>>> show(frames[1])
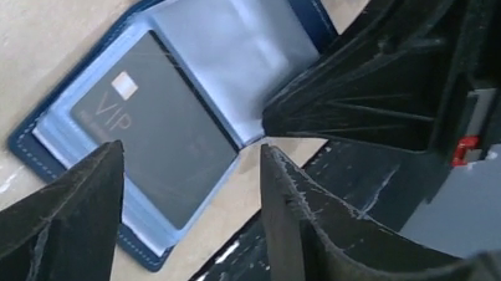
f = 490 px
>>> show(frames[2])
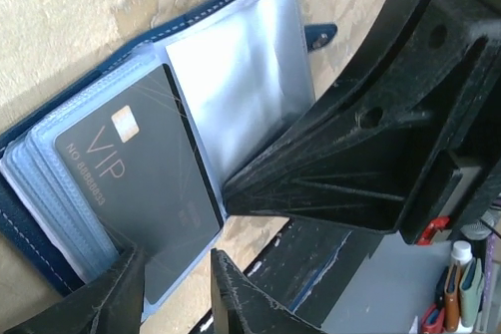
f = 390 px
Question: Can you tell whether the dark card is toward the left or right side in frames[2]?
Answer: left

